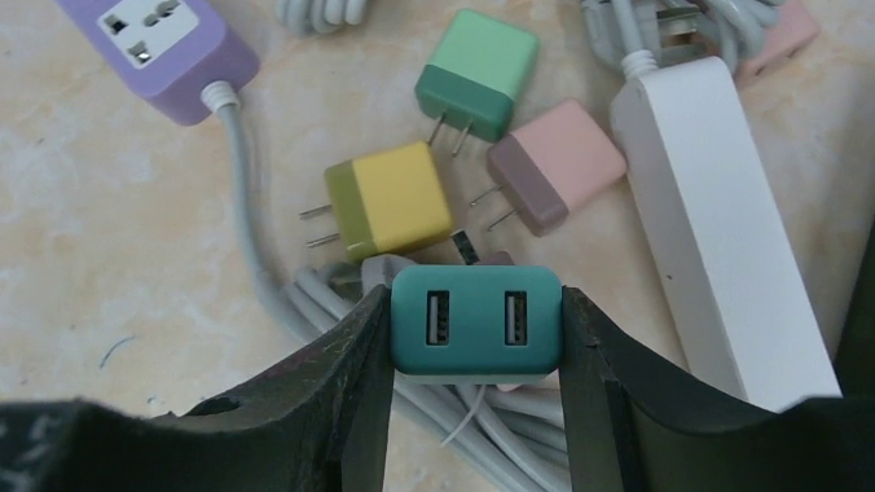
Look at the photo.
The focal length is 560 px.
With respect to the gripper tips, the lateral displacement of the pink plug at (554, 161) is 2.6 centimeters to the right.
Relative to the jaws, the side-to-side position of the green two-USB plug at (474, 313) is 0.2 centimeters to the left.
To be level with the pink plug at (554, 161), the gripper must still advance 8.3 centimeters.
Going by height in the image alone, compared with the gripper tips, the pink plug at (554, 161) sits higher.
